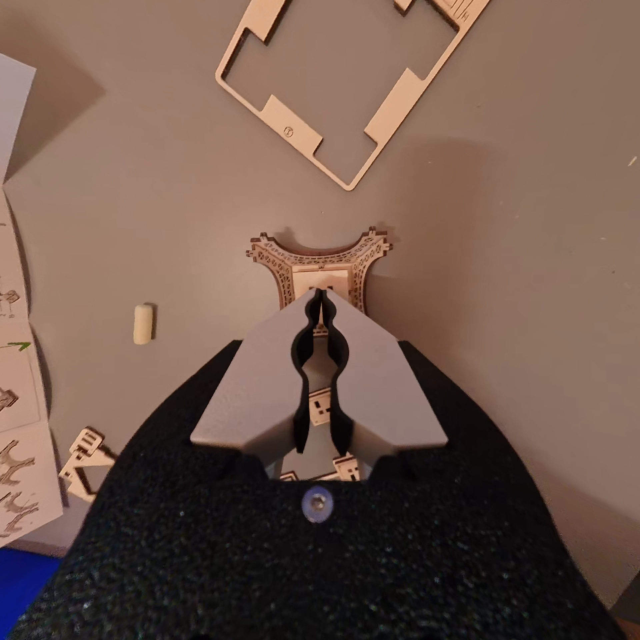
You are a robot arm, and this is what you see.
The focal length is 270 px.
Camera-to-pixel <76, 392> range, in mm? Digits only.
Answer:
201
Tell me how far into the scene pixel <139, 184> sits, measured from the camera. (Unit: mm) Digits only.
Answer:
158
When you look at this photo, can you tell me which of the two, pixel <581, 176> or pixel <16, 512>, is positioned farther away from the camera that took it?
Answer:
pixel <16, 512>
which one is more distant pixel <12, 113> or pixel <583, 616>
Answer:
pixel <12, 113>
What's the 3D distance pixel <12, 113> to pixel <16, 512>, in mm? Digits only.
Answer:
272
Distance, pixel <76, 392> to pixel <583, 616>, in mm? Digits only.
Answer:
274
